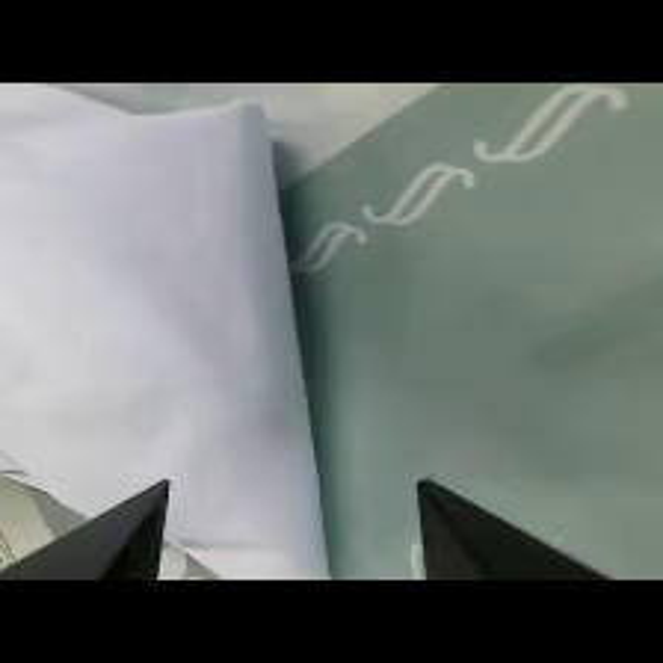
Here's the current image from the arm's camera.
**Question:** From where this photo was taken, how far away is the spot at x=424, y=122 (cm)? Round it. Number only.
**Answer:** 16

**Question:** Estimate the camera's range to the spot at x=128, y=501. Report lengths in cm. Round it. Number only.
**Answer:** 18

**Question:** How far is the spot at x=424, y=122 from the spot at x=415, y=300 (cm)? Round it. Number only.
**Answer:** 4

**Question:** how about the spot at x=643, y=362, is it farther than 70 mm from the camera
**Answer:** Yes

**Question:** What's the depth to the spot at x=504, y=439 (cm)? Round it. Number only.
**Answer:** 17

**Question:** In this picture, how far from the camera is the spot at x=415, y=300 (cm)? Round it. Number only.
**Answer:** 18

